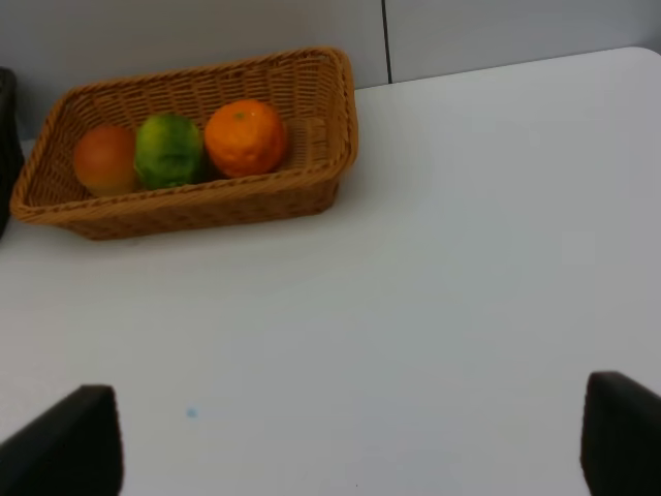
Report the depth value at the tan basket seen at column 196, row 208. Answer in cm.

The tan basket seen at column 196, row 208 is at a depth of 51.3 cm.

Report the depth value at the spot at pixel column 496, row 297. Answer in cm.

The camera is separated from the spot at pixel column 496, row 297 by 45.6 cm.

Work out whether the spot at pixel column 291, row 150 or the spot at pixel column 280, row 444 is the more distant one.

When the spot at pixel column 291, row 150 and the spot at pixel column 280, row 444 are compared by camera distance, the farther is the spot at pixel column 291, row 150.

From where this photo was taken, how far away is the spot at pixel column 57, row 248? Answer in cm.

The depth of the spot at pixel column 57, row 248 is 57.3 cm.

